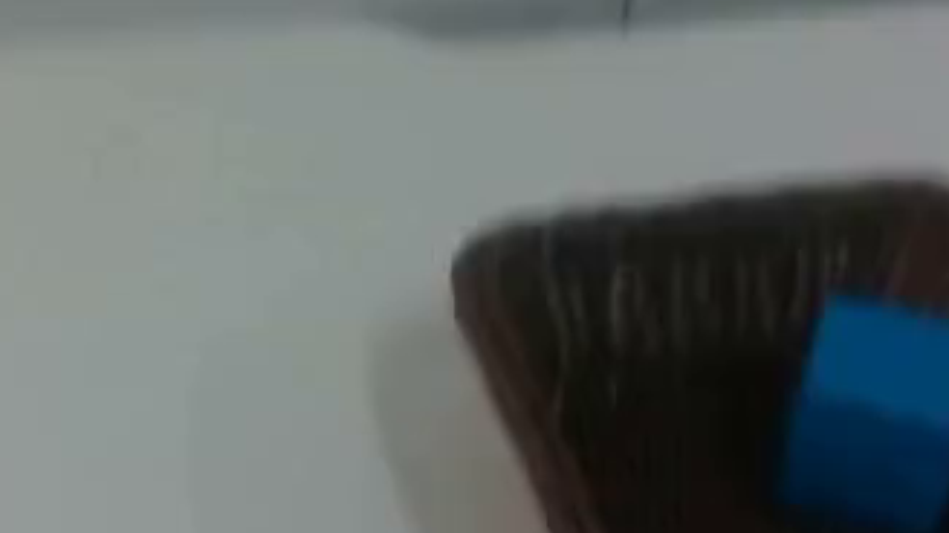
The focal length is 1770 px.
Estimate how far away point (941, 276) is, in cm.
59.9
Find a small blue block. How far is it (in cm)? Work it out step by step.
Position in the image: (889, 398)
Edge pixels: (858, 521), (915, 312)
Size in pixels = sqrt((915 - 858)^2 + (521 - 312)^2) = 217 px
True size ≈ 6.7 cm
Depth = focal length * true size / size in pixels = 1770 * 6.7 / 217 = 54.6 cm
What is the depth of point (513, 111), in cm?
76.8
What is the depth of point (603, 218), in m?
0.598
